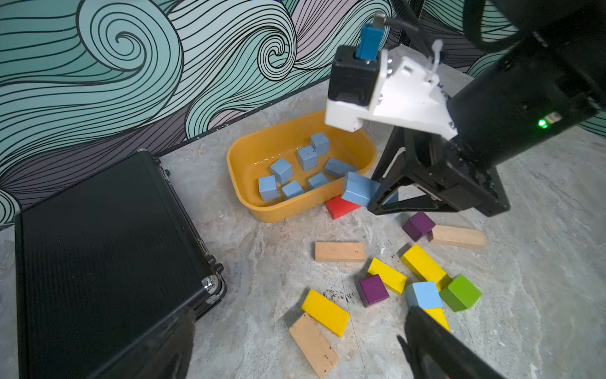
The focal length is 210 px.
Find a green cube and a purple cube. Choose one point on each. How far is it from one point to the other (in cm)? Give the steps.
Green cube: pixel (460, 291), depth: about 27.3 cm
Purple cube: pixel (371, 290), depth: about 28.0 cm
Offset in the image plane: about 11.3 cm
Depth offset = 28.0 - 27.3 = 0.7 cm
Distance = sqrt(offset in the image plane^2 + depth offset^2) = sqrt(11.3^2 + 0.7^2) = 11.3 cm
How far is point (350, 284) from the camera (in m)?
0.313
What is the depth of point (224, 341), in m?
0.283
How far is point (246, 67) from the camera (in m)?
0.506
